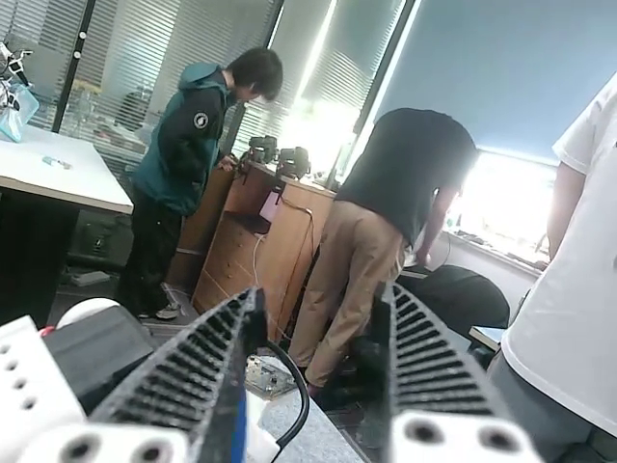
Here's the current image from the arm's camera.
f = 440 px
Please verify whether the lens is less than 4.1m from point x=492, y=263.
yes
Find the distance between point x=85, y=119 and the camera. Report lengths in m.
2.002m
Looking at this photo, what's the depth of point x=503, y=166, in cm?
218.4cm
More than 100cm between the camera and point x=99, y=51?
yes
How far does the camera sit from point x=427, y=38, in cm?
257.4cm
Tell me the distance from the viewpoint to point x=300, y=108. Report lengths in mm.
2618mm
